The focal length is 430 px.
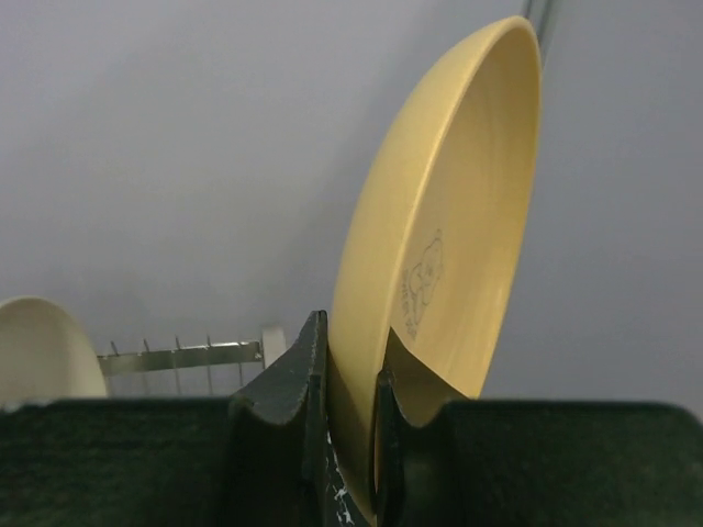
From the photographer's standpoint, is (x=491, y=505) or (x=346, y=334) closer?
(x=491, y=505)

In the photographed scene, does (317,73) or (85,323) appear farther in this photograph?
(85,323)

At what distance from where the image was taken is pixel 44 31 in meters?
0.40

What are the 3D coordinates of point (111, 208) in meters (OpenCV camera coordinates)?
(-0.287, -0.071, 0.502)

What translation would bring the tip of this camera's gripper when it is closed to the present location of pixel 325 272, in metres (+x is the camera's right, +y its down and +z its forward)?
(-0.041, -0.013, 0.467)

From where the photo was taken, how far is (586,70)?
458 millimetres

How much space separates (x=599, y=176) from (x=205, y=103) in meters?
0.46

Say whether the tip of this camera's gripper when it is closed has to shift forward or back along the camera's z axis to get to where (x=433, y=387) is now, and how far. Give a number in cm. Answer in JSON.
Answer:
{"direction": "back", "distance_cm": 6.5}

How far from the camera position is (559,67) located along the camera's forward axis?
0.46 meters

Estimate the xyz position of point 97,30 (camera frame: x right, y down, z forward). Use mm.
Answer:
(-248, -228, 407)

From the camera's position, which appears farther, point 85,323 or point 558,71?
point 85,323

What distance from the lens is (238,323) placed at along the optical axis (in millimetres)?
635

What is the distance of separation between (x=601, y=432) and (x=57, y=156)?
0.56m

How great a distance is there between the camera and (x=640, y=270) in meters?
0.57

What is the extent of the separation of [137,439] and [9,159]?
0.56 m

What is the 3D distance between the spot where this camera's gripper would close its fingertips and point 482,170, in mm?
109

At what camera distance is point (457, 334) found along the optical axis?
236 mm

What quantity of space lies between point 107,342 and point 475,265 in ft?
1.86

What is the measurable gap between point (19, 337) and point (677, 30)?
2.179 feet

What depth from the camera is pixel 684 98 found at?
0.48m

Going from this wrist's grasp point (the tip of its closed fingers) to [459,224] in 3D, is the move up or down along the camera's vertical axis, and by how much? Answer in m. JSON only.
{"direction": "up", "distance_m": 0.041}

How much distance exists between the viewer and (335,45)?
1.500ft

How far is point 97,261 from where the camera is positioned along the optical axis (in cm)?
53.5

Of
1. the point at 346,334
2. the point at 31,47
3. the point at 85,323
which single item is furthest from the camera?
the point at 85,323

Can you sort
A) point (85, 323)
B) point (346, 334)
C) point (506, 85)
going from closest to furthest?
1. point (346, 334)
2. point (506, 85)
3. point (85, 323)

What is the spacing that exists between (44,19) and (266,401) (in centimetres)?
49.1

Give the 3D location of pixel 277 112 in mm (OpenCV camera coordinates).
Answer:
(-88, -175, 482)
